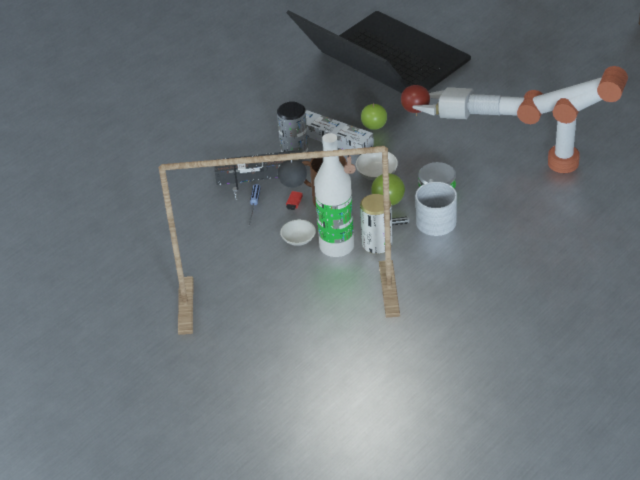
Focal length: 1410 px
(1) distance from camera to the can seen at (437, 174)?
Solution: 3.17 m
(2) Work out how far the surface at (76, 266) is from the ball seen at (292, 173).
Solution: 0.63 m
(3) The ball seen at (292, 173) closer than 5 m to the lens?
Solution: Yes
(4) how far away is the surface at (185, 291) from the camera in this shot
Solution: 2.92 m
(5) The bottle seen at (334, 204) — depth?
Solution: 2.94 m
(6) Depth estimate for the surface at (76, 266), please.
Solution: 3.07 m
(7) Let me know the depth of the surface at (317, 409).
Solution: 2.74 m
